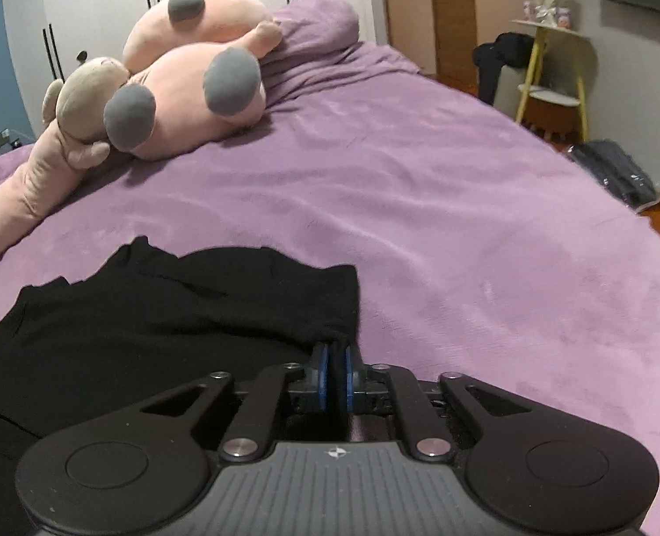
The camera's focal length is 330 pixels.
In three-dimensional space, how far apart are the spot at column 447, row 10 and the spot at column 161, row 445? approximately 374 centimetres
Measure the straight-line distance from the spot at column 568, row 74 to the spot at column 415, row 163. approximately 198 centimetres
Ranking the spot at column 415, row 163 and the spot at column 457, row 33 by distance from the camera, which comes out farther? the spot at column 457, row 33
